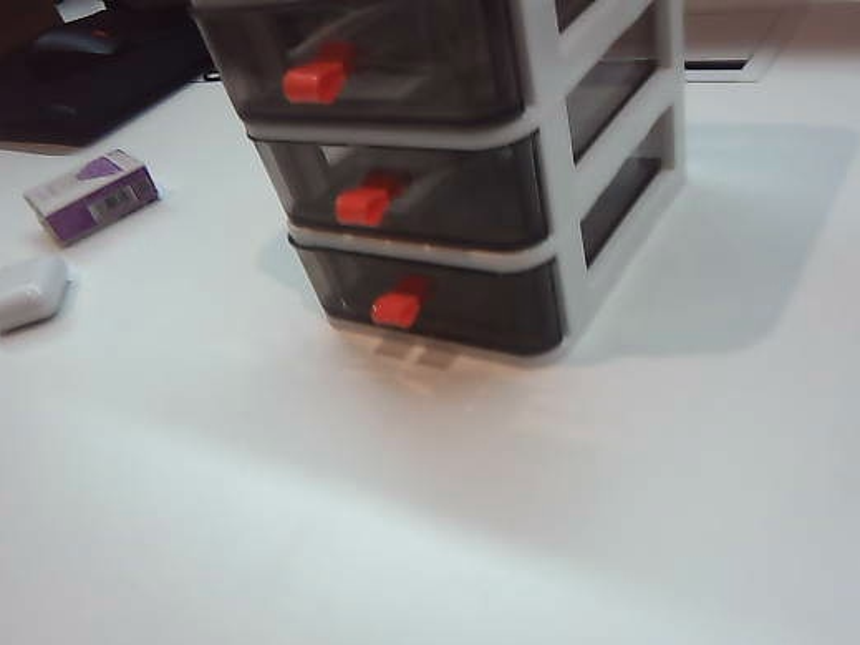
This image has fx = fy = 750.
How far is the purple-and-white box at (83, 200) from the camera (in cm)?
48.5
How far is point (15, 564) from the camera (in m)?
0.302
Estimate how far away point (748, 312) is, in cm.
31.0
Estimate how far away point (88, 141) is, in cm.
65.8
